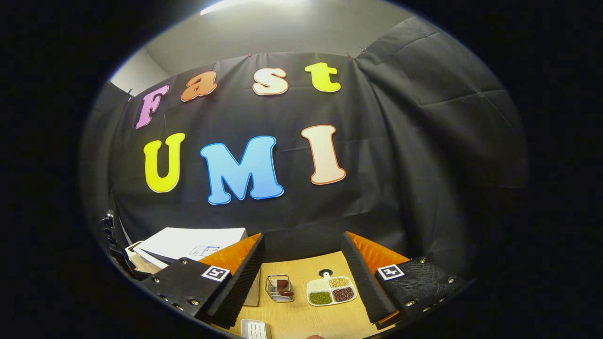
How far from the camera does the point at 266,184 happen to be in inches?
25.86

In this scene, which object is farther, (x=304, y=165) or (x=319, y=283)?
(x=304, y=165)

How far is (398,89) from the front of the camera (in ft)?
1.808

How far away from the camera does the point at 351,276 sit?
15.49 inches

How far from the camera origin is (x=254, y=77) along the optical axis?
0.643 metres

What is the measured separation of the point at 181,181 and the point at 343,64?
4.072 feet

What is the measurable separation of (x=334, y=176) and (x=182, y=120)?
2.750 feet

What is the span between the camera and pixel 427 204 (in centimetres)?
50.0

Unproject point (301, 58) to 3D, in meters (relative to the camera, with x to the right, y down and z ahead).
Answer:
(-0.005, -0.845, 0.711)

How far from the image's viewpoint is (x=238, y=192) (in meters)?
0.626

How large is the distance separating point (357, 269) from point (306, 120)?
71.8cm

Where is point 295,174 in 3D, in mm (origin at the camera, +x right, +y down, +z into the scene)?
(-31, 8, 682)

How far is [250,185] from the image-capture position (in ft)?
2.113

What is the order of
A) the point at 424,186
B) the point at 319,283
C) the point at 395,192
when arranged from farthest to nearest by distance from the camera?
the point at 395,192 → the point at 424,186 → the point at 319,283

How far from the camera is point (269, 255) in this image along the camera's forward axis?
1.929ft

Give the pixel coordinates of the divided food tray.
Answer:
(330, 289)

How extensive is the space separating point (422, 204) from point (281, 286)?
690 mm

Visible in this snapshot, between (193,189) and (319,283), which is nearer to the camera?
(319,283)
